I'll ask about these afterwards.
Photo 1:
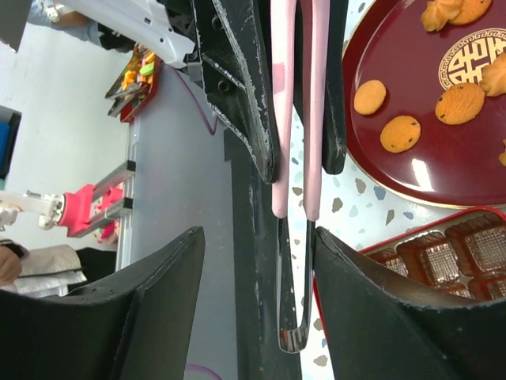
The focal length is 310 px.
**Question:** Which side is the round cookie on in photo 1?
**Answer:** right

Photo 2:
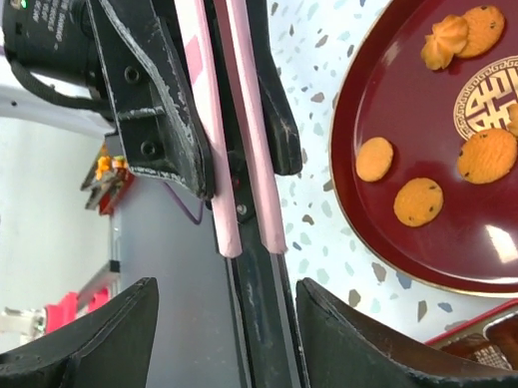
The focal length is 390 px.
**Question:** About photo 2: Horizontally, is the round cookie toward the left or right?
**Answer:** right

